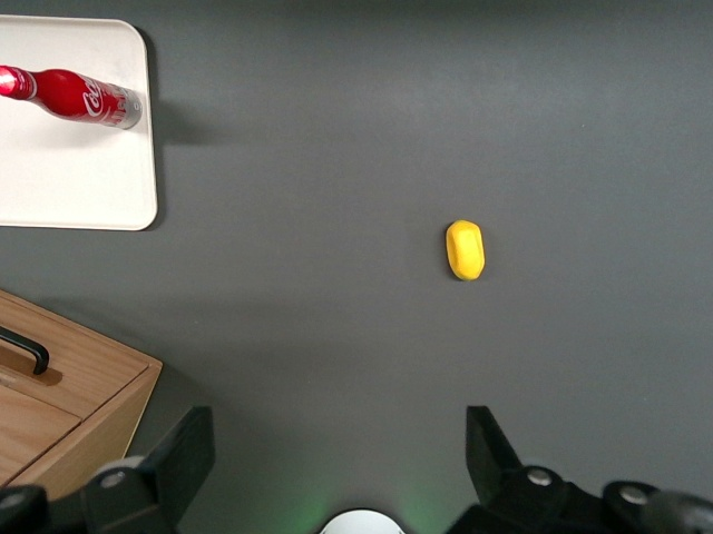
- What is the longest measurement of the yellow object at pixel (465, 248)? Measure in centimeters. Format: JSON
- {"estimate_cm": 8.0}
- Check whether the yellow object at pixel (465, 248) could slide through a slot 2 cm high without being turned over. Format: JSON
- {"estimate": false}
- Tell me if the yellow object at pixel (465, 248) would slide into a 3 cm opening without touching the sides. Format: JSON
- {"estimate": false}
